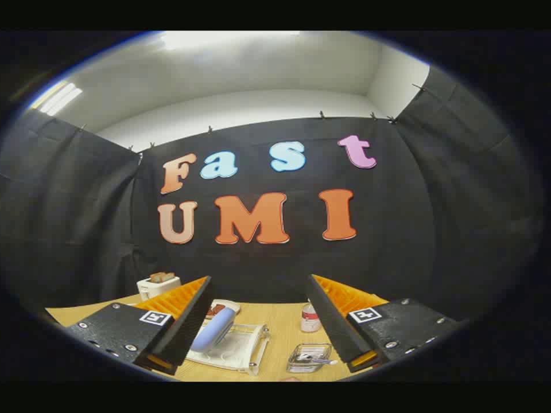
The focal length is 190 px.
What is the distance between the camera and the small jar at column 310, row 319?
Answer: About 16.3 inches.
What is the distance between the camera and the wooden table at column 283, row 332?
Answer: About 19.7 inches.
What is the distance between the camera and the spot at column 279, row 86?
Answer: About 62.8 inches.
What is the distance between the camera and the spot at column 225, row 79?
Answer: About 55.1 inches.
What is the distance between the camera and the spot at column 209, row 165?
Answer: About 35.8 inches.
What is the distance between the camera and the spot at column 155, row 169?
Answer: About 38.1 inches.
